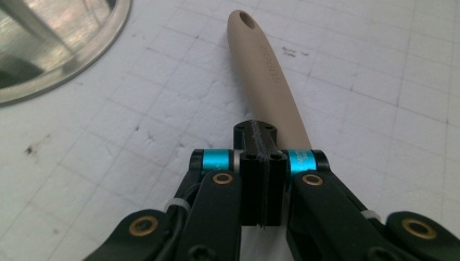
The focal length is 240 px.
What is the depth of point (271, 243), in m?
0.10
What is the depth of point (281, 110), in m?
0.10
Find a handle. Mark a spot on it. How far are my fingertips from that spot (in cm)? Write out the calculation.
Where the fingertips would meet: pixel (250, 146), depth ~ 11.4 cm
Handle: pixel (269, 94), depth ~ 9.8 cm
Ahead = object depth - fingertip depth = 9.8 - 11.4 = -1.6 cm
Right of the fingertips ~ 0.7 cm
Down from the fingertips ~ -2.2 cm
Distance = sqrt(ahead**2 + right**2 + down**2) = sqrt((-1.6)**2 + 0.7**2 + (-2.2)**2) = 2.8 cm
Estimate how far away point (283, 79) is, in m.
0.11
